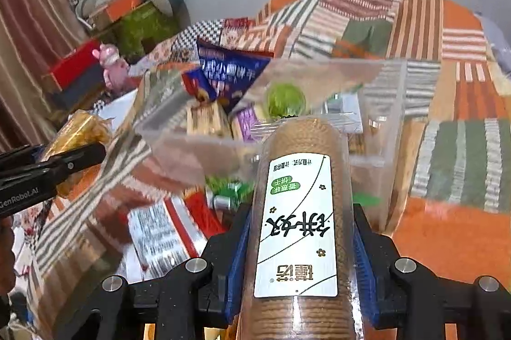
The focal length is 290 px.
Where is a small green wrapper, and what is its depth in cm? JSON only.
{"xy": [227, 191], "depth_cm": 21.4}
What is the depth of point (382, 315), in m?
0.064
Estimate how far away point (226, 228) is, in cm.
20.1
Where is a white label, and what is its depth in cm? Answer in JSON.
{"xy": [299, 229], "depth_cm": 9.0}
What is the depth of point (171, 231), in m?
0.191
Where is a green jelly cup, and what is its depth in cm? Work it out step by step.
Location: (285, 99)
Edge pixels: (263, 105), (304, 95)
Span in the image = √((304 - 263)² + (105 - 95)²) = 42 px
Real span ≈ 5.0 cm
Distance from the camera = focal length × real span / span in the image = 290 × 5.0 / 42 = 34.5 cm
